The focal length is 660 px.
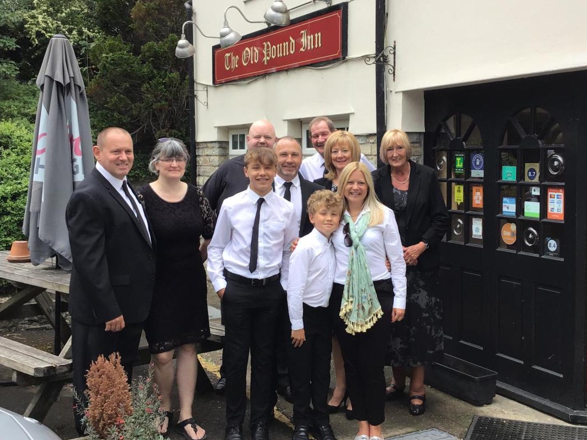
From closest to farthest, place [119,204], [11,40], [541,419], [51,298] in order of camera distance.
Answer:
[119,204] → [541,419] → [51,298] → [11,40]

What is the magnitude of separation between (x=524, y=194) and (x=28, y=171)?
20.5ft

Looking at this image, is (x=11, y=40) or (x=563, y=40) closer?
(x=563, y=40)

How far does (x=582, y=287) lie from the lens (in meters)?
4.61

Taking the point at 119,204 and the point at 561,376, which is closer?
the point at 119,204

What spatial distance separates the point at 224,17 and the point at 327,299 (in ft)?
20.4

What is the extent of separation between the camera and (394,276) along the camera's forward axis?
4.22m

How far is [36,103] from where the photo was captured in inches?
571

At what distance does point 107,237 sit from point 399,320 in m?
2.00

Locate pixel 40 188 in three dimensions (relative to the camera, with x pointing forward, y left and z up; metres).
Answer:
(5.10, 1.92, 0.24)

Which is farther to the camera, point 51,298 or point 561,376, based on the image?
point 51,298

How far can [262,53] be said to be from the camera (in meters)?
8.59

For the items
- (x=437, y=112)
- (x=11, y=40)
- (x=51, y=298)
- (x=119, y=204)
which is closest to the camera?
(x=119, y=204)

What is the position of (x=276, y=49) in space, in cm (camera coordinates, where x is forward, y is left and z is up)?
(826, 22, 216)

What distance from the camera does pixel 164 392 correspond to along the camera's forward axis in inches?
175

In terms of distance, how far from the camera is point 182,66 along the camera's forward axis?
56.2 feet

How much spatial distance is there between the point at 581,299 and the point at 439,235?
3.59 feet

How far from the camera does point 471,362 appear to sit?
5.56 metres

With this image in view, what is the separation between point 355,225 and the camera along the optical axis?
4122mm

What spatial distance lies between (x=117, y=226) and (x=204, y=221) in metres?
0.62

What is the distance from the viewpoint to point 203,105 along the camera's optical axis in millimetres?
10293

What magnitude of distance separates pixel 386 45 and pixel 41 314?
440cm

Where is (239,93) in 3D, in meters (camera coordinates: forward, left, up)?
(9.29, 0.76, 1.80)
